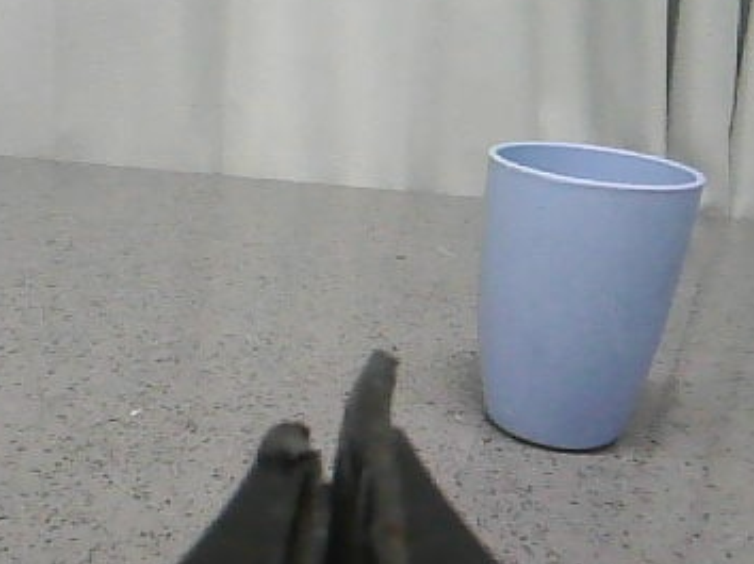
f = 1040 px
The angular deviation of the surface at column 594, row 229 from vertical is 6 degrees.
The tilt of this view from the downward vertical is 73 degrees.
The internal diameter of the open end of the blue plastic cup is 7 centimeters.
